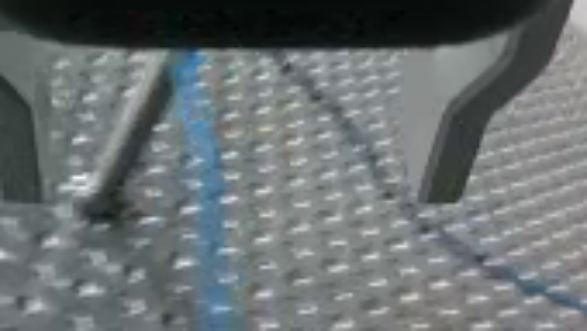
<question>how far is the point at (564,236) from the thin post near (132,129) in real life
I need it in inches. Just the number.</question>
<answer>9.1</answer>
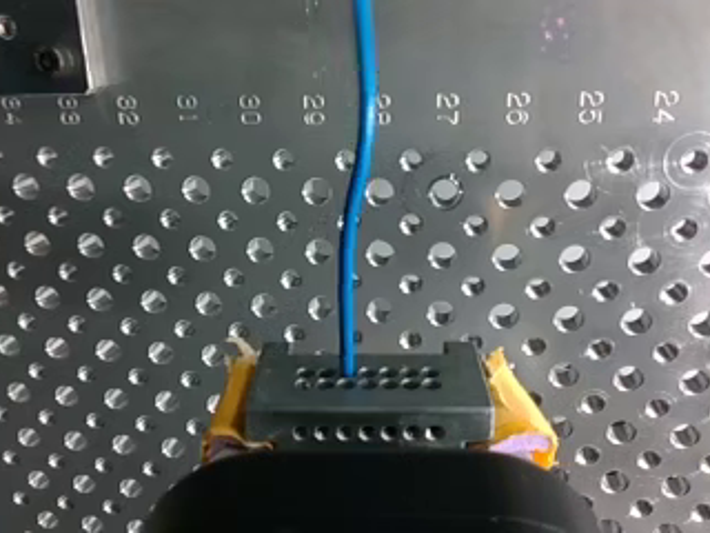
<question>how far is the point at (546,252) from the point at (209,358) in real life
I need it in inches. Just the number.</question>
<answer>4.8</answer>
